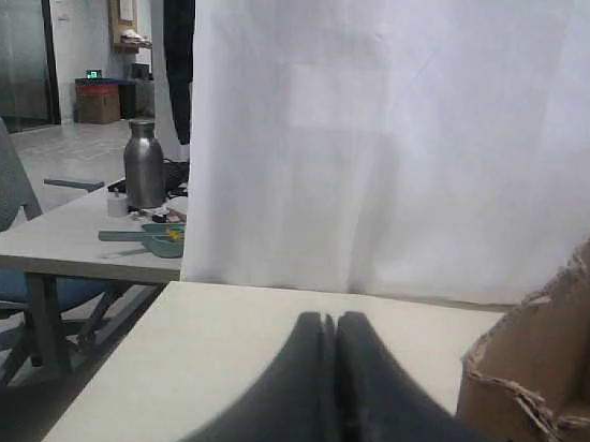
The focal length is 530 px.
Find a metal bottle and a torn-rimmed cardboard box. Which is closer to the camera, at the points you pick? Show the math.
Metal bottle: at (144, 172), depth: about 107.8 cm
Torn-rimmed cardboard box: at (573, 383), depth: about 48.4 cm
Compare the depths: 48.4 < 107.8
Answer: torn-rimmed cardboard box
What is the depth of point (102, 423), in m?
0.46
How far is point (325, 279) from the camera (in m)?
0.73
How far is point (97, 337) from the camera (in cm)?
114.0
